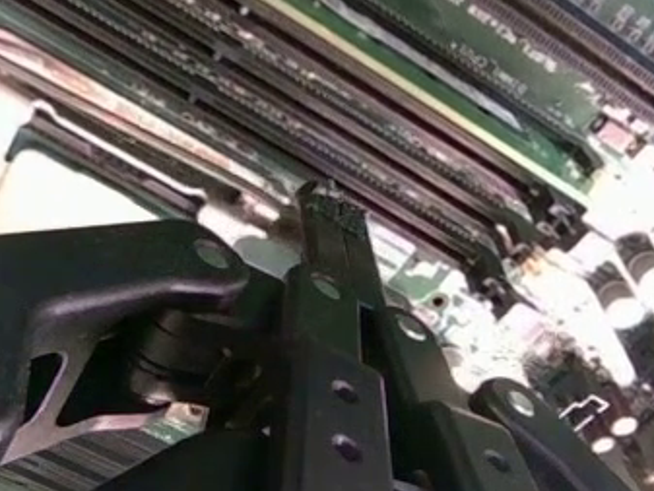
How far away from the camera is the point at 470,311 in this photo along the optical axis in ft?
0.606

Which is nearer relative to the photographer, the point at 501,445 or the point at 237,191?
the point at 501,445

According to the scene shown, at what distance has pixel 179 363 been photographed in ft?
0.358

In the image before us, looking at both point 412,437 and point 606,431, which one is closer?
point 412,437

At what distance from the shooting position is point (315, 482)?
0.250 ft

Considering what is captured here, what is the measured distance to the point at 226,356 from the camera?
0.364 ft

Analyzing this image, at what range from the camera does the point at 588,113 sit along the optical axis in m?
0.161

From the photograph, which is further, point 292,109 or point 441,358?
point 292,109

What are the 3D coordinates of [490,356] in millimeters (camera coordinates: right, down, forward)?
(40, 27, 191)

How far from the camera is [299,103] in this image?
0.511 ft

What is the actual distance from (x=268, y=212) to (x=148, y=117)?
0.033 m

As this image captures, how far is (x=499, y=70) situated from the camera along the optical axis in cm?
15.6

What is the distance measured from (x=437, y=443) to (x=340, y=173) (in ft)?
0.250

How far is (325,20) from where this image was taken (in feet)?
0.404

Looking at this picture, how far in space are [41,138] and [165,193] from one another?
0.028 metres

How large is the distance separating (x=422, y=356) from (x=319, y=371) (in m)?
0.030

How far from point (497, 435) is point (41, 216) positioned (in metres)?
0.108

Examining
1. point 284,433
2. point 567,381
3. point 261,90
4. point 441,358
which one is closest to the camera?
point 284,433

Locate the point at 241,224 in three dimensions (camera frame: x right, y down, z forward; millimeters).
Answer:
(-19, -5, 166)

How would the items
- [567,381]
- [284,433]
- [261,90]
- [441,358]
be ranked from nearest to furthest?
[284,433]
[441,358]
[261,90]
[567,381]

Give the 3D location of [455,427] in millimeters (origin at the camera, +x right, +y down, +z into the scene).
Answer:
(16, 23, 98)

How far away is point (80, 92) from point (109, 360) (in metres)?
0.069

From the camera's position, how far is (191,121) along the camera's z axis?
159 millimetres
